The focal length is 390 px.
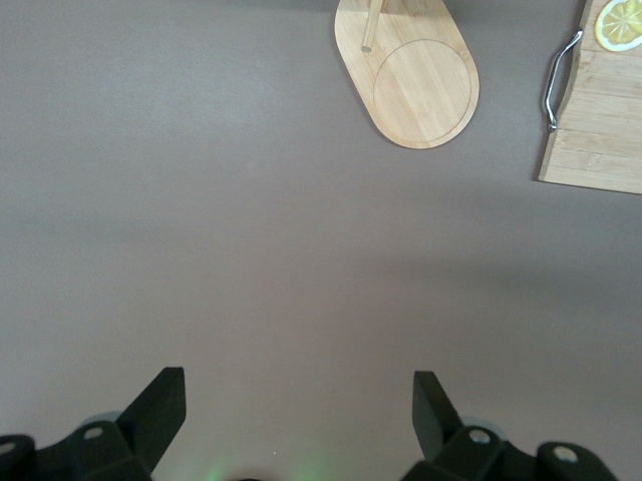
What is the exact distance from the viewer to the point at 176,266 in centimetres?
56.9

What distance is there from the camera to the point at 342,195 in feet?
1.735

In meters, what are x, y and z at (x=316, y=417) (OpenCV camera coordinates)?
(-0.012, 0.278, 0.623)

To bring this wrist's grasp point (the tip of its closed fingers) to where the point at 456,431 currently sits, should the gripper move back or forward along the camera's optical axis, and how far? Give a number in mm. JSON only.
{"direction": "back", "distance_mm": 51}

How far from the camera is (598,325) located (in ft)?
1.824

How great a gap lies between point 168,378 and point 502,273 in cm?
50.8

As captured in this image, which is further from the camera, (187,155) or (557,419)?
(557,419)

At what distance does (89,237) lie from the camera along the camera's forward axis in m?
0.565

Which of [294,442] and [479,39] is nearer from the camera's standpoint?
[479,39]

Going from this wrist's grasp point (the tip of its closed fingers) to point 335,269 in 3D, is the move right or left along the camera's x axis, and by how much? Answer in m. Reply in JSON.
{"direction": "right", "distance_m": 0.027}

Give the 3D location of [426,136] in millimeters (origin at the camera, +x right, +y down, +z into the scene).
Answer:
(131, -138, 496)

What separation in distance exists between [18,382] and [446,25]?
0.833 meters

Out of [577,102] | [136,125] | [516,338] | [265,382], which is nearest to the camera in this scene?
[577,102]

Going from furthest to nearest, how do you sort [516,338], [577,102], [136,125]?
[516,338]
[136,125]
[577,102]

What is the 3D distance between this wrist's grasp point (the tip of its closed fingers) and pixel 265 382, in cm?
48.0

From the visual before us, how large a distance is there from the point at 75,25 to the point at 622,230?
2.511 feet

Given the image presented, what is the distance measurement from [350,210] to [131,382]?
0.449 m

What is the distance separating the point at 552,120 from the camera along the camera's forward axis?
47.9cm

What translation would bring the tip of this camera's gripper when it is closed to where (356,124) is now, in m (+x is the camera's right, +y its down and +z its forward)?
(0.052, -0.218, 0.340)

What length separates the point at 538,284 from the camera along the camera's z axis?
0.545 meters

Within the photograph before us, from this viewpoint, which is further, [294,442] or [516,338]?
[294,442]

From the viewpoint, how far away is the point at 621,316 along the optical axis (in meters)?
0.550

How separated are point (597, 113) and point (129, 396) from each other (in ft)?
2.577

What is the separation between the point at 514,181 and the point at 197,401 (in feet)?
1.904

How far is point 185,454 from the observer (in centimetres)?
65.7

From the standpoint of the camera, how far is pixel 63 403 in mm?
644

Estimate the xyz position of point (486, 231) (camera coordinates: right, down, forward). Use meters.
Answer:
(0.221, -0.018, 0.530)
